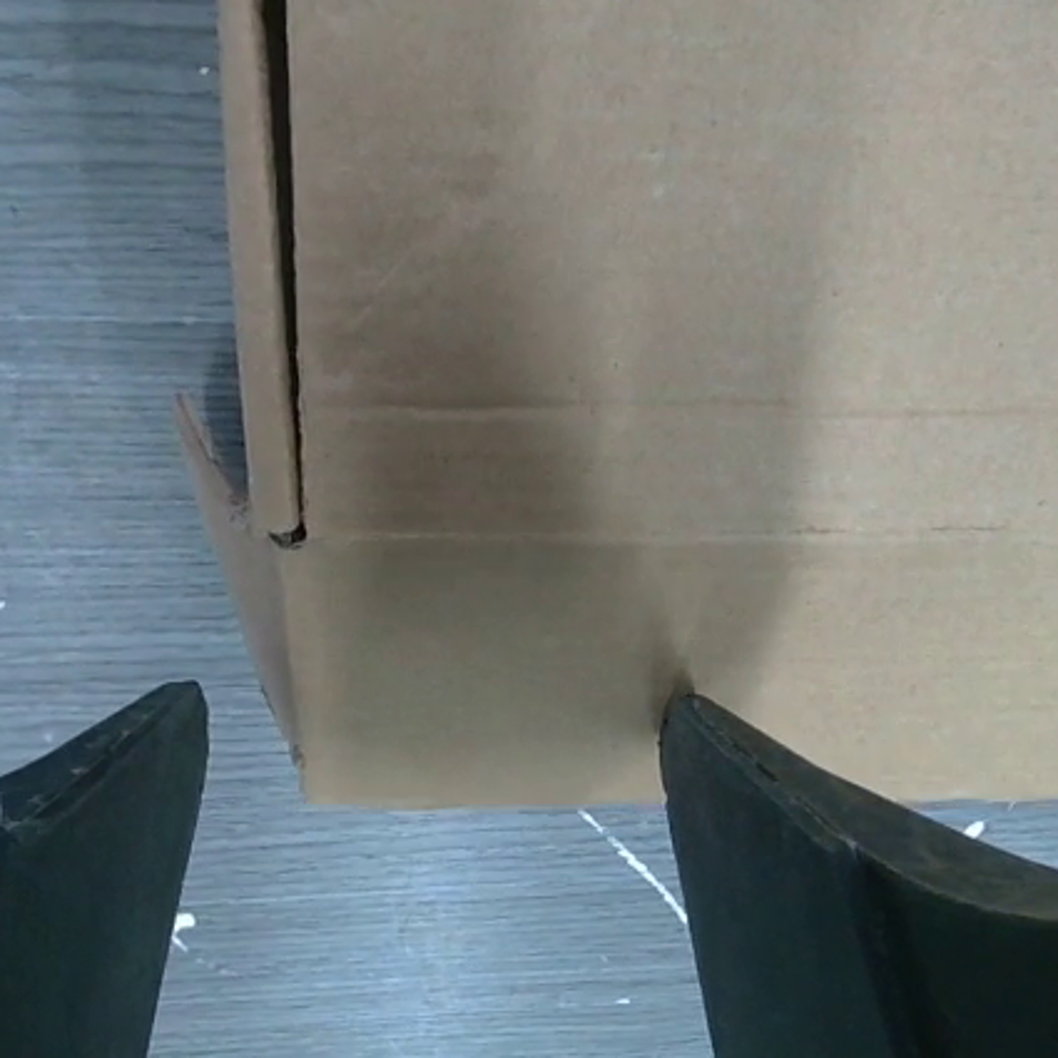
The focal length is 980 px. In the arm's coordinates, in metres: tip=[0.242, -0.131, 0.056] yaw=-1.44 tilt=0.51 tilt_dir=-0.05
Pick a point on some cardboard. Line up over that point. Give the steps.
Cardboard: at (750, 347)
Going straight down, the gripper lands at: (424, 700)
Gap right in the image ~ 0.039 m
Gap up in the image ~ 0.054 m
Image right, in the arm's axes = (cos(yaw), sin(yaw)) = (cos(-1.44), sin(-1.44)) = (0.130, -0.991)
Image up, in the arm's axes = (-sin(yaw), cos(yaw)) = (0.991, 0.130)
Move = gap right * image right + gap up * image up = 0.039 * (0.130, -0.991) + 0.054 * (0.991, 0.130) = (0.059, -0.032) m
Target = tip + move = (0.242, -0.131) + (0.059, -0.032) = (0.301, -0.163) m
Distance to move = sqrt(0.059**2 + (-0.032)**2) = 0.067 m
Lined up already (within 0.02 m)? 0.067 >= 0.02, so no
